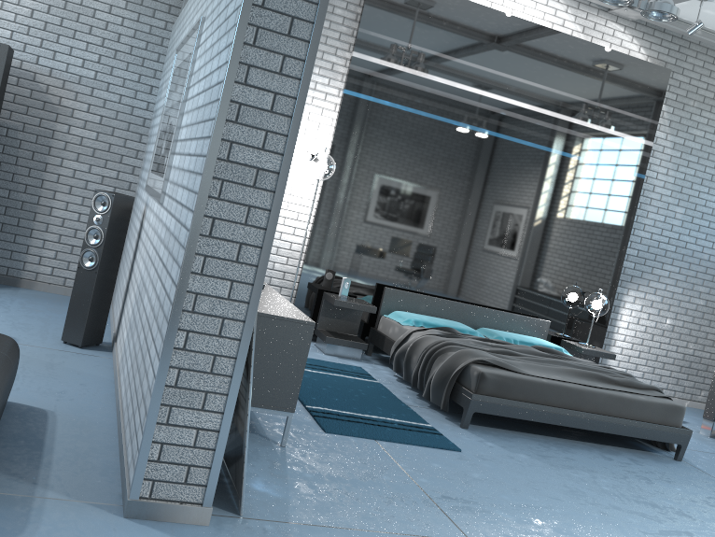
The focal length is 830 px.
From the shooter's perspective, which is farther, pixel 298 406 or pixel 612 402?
pixel 612 402

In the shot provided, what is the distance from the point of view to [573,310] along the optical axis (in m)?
8.62

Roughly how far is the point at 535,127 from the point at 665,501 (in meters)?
4.19

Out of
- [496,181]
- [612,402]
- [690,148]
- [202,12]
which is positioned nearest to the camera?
[202,12]

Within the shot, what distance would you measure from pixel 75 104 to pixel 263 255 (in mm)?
4635

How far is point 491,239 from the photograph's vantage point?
8231 millimetres

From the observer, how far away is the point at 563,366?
21.7 ft

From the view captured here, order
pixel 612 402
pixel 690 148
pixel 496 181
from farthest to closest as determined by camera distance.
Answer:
pixel 690 148, pixel 496 181, pixel 612 402

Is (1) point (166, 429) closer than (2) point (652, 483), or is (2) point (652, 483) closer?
(1) point (166, 429)

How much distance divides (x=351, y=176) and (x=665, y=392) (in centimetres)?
447

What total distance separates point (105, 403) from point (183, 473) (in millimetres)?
1446

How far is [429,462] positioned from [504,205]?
4014mm

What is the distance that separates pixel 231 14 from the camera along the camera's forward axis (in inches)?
128

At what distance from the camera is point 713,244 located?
30.2 feet

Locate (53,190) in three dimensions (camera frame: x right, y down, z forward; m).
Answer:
(-2.60, -0.66, 7.10)

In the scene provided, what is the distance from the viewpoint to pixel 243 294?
10.3 feet

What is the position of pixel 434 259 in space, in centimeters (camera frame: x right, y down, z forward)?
(75, -9, 807)

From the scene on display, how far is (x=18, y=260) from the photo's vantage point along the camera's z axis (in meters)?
7.10

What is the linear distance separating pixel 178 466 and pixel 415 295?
494 centimetres

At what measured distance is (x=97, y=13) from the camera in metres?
7.01

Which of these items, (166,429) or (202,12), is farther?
(202,12)

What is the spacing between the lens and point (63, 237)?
283 inches

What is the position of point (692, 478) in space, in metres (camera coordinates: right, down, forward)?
(2.38, 1.49, 5.90)
